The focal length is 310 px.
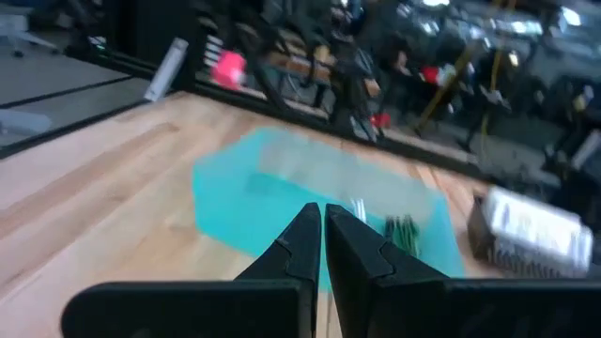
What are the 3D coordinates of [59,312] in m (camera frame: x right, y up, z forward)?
(-0.159, -0.097, 0.201)

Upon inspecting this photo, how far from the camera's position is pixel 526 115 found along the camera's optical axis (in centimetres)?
367.6

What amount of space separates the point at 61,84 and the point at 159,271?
3.084m

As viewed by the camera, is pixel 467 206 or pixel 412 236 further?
pixel 467 206

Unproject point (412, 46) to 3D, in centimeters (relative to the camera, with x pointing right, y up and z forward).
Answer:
(141.9, 150.3, 380.2)

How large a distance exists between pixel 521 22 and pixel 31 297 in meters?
4.761

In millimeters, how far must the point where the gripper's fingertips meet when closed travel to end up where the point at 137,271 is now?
206

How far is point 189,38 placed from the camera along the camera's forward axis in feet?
2.078

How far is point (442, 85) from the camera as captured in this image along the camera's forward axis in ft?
12.322

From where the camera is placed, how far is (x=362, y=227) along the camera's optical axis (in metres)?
0.085

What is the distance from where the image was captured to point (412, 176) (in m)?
0.596

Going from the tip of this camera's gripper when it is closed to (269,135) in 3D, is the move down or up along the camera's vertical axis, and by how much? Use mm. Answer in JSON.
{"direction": "up", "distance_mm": 61}

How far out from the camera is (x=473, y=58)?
12.029 feet

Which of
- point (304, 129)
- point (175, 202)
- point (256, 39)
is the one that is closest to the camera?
point (175, 202)

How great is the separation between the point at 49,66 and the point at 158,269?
364.3 centimetres

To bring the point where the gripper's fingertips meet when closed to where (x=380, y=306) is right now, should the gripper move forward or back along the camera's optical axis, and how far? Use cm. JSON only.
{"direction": "back", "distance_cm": 5.1}

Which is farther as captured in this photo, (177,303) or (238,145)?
(238,145)

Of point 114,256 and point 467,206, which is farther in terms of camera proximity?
point 467,206

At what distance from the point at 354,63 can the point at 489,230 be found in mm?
391

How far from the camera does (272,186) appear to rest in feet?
1.381

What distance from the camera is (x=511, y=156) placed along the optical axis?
383.6 centimetres

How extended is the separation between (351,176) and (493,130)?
4.167 metres

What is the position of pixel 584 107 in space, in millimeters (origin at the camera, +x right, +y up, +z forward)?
(3081, 640, 3271)

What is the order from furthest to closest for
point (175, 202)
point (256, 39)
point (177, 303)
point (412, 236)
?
point (256, 39), point (412, 236), point (175, 202), point (177, 303)

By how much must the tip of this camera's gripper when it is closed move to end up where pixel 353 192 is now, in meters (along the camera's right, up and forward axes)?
(0.064, -0.016, 0.309)

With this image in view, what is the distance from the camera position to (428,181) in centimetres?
59.3

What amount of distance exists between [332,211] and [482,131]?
442.2 cm
